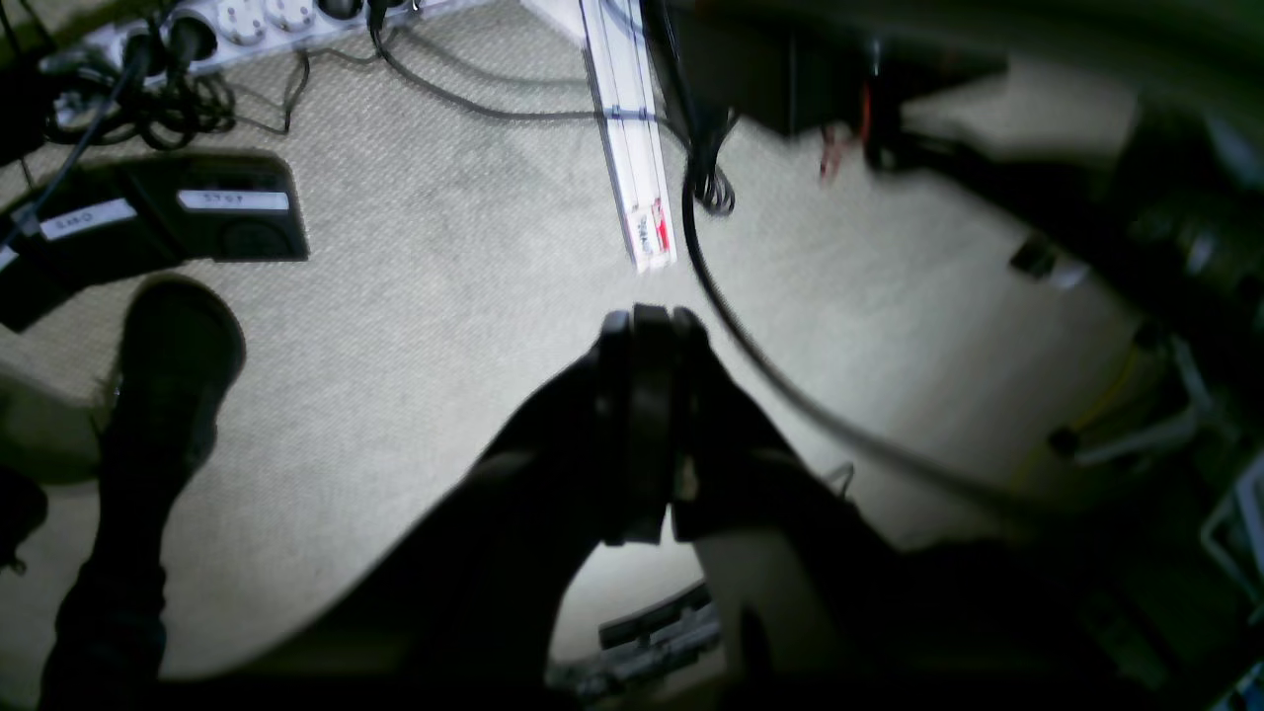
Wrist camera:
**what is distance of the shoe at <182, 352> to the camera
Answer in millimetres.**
About 741 millimeters

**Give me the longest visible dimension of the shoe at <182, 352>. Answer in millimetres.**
About 302 millimeters

